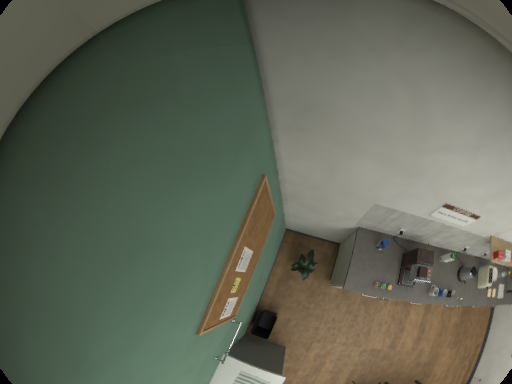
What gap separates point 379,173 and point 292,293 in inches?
78.08

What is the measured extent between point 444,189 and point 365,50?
92.7 centimetres

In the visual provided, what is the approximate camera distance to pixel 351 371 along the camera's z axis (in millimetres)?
1470

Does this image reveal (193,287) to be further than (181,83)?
Yes

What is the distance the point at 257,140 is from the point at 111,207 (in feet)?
2.223

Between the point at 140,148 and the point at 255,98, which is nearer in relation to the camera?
the point at 140,148

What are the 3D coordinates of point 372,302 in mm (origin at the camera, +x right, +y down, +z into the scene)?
(1595, 1513, 1903)

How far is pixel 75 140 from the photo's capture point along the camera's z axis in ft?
0.579

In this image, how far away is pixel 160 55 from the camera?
0.262m

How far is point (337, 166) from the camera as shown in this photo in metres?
1.012

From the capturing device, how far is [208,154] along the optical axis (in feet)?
1.704

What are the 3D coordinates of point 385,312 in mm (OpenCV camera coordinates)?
(1798, 1673, 1777)

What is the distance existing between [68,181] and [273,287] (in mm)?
2552

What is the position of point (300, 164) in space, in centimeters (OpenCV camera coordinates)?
(27.9, -17.2, 114.4)

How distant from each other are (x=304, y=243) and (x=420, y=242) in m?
1.550

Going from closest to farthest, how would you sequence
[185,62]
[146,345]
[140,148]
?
1. [140,148]
2. [185,62]
3. [146,345]

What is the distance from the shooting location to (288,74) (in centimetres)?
62.7

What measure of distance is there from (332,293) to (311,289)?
30.0cm

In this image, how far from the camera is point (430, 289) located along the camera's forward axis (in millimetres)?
1094

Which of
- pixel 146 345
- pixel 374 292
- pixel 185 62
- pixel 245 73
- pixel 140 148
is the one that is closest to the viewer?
pixel 140 148

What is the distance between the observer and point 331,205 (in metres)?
1.466

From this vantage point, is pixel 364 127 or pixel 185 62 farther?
pixel 364 127

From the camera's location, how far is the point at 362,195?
1155mm
